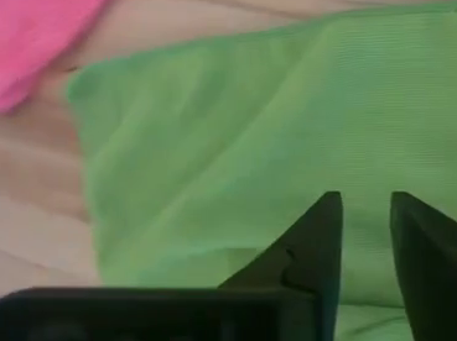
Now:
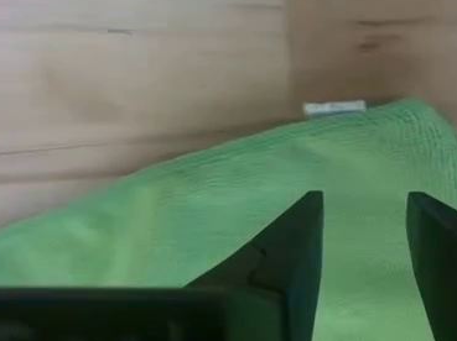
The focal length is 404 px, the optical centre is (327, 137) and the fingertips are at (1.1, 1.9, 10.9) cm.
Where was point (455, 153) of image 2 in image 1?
out of view
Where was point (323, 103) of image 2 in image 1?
out of view
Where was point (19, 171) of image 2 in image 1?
[252, 0]
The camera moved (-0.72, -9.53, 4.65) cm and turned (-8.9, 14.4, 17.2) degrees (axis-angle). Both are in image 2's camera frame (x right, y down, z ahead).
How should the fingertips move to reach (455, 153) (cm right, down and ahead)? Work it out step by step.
Same point in image 1: out of view, so can't triangulate
Depth by eye ≈ 15.0 cm
Right of the camera = (x - centre x) · depth / focal length = (455 - 327) · 15.0 / 404 = 4.8 cm
Down from the camera = (y - centre y) · depth / focal length = (153 - 137) · 15.0 / 404 = 0.6 cm
From the fingertips = (right, down, depth) - fingertips = (4.8, 0.6, 15.0) - (1.1, 1.9, 10.9) = (3.7, -1.3, 4.1) cm
Would closing now pinch that exact spot? no
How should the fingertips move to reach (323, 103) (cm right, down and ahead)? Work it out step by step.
Same point in image 1: out of view, so can't triangulate
Depth by eye ≈ 14.6 cm
Right of the camera = (x - centre x) · depth / focal length = (323 - 327) · 14.6 / 404 = -0.1 cm
Down from the camera = (y - centre y) · depth / focal length = (103 - 137) · 14.6 / 404 = -1.2 cm
From the fingertips = (right, down, depth) - fingertips = (-0.1, -1.2, 14.6) - (1.1, 1.9, 10.9) = (-1.2, -3.1, 3.7) cm
Would closing now pinch that exact spot? no
